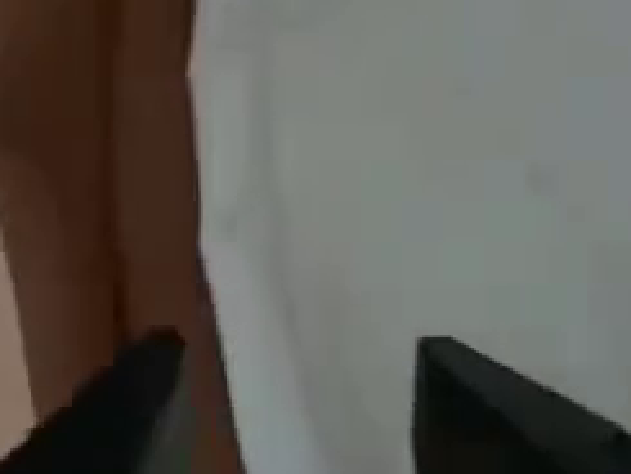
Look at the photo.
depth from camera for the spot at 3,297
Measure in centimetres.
30
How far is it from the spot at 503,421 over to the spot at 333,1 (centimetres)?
19
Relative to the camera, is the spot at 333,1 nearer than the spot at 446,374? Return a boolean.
false
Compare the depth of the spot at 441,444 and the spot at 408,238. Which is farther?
spot at 408,238
